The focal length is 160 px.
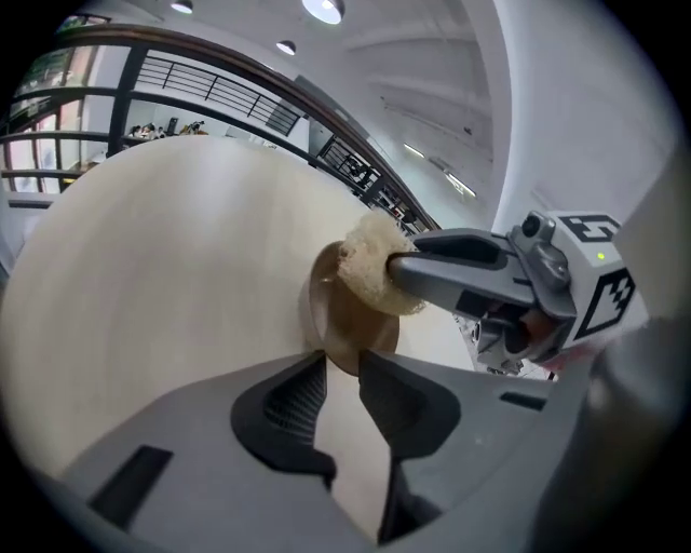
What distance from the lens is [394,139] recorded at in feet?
13.959

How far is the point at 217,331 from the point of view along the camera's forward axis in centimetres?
10.2

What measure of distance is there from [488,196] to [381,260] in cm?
523.9

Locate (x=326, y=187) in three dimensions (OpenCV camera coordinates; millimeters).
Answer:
(-56, -277, 484)

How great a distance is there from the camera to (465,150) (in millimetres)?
2653

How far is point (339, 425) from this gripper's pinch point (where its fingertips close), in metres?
0.084

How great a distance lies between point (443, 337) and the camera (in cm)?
39.5

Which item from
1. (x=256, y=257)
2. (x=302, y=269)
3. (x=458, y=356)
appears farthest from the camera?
(x=458, y=356)

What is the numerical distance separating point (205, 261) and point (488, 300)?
221 millimetres

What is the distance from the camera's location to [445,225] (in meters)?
4.669

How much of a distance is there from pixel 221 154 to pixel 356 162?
15.992ft

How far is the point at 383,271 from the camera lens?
11.8 cm

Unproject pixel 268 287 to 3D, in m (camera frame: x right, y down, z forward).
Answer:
(-0.077, 0.014, 0.156)

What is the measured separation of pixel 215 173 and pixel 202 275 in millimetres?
195

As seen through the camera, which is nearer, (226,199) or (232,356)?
(232,356)

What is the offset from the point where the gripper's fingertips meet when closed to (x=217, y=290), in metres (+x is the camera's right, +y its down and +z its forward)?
(-0.116, -0.039, 0.009)

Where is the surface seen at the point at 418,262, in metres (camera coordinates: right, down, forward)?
(0.050, -0.007, 0.104)

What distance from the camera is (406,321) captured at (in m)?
0.308

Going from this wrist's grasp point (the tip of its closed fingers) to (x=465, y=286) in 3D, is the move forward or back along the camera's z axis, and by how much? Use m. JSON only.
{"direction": "back", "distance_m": 0.027}

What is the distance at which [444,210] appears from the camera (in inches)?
179.42

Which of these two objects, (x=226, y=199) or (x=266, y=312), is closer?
(x=266, y=312)

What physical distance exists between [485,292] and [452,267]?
0.025m

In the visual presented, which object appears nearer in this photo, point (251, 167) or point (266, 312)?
point (266, 312)

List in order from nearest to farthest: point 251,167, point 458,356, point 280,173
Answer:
point 251,167, point 280,173, point 458,356

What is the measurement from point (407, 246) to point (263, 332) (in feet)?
0.450

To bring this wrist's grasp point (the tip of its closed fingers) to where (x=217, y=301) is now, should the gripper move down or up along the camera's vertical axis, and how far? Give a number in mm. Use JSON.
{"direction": "up", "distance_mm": 30}

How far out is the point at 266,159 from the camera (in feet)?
1.085
